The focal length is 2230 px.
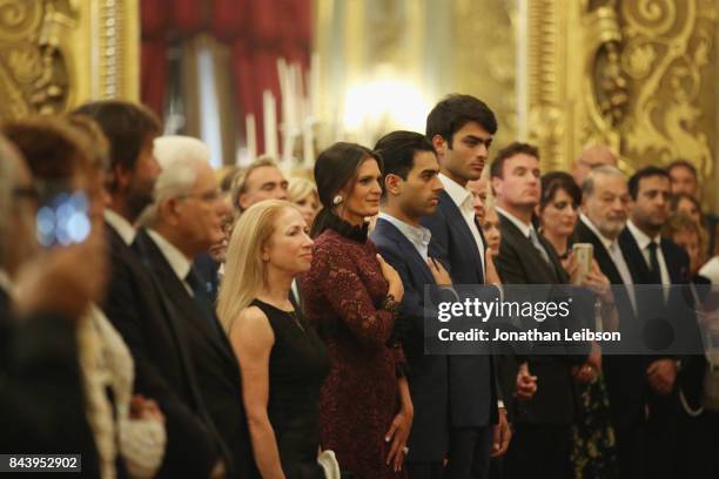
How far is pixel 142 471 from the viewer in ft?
15.5

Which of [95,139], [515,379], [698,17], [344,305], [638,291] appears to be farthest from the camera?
[698,17]

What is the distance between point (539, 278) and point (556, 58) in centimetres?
380

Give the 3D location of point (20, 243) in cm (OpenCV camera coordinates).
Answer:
(-54, 1, 353)

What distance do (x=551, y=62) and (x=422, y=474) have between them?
5530 mm

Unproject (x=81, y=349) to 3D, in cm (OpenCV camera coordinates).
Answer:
(-54, 22, 437)

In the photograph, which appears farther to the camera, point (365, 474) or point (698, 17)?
point (698, 17)

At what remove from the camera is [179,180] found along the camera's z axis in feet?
18.2

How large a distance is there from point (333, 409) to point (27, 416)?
3.95 meters

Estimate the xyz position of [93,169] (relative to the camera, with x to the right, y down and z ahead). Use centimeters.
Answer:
(-50, -13, 418)

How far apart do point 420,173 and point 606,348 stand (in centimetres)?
264

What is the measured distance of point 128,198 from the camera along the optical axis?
5213 millimetres

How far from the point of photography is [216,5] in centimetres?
1392

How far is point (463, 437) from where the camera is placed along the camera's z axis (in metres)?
8.05

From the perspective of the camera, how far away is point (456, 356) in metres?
8.09

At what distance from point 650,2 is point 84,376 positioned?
31.1 feet

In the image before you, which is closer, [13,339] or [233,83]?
[13,339]

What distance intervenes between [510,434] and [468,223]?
2.96 ft

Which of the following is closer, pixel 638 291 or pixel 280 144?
pixel 638 291

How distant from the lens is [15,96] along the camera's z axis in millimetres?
13038

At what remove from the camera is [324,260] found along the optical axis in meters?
7.44

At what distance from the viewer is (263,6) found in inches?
553

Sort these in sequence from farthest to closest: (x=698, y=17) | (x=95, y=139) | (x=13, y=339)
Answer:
(x=698, y=17), (x=95, y=139), (x=13, y=339)
